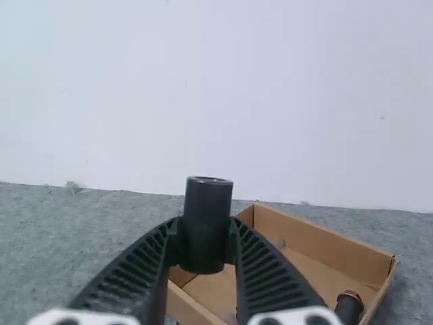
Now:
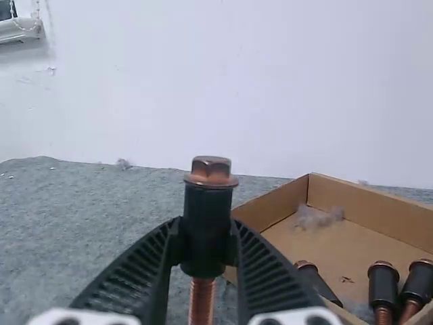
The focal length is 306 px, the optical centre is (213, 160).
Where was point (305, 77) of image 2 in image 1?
[249, 107]
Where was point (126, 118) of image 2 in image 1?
[73, 140]
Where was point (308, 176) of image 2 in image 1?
[253, 207]
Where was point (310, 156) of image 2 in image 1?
[256, 179]
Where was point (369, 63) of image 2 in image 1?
[306, 97]
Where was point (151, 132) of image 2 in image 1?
[100, 155]
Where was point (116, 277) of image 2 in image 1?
on the gripper
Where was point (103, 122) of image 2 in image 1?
[48, 144]
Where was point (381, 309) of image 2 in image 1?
out of view
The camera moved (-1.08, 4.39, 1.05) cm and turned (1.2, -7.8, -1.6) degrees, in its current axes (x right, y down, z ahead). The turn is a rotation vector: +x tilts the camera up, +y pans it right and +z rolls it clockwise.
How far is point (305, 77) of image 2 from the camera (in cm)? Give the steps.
In image 1: (249, 107)
Lens distortion: small
With the camera's turn undone = (249, 107) rotated by (-1.2, 7.8, 1.6) degrees = (293, 114)
Parallax in y = 114 - 77 = 37 px
Pixels from centre = 114 - 160 = -46 px
Depth = (focal length × move down - pixels from centre × move ahead) / parallax = (306 × 4.39 - (-46) × 1.05) / 37 = (1343.34 - (-48.3)) / 37 = 1391.64 / 37 = 37.6 cm
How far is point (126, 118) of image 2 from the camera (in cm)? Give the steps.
In image 1: (73, 140)
Lens distortion: small
With the camera's turn undone = (73, 140) rotated by (-1.2, 7.8, 1.6) degrees = (121, 144)
Parallax in y = 144 - 118 = 26 px
Pixels from centre = 144 - 160 = -16 px
Depth = (focal length × move down - pixels from centre × move ahead) / parallax = (306 × 4.39 - (-16) × 1.05) / 26 = (1343.34 - (-16.8)) / 26 = 1360.14 / 26 = 52.3 cm
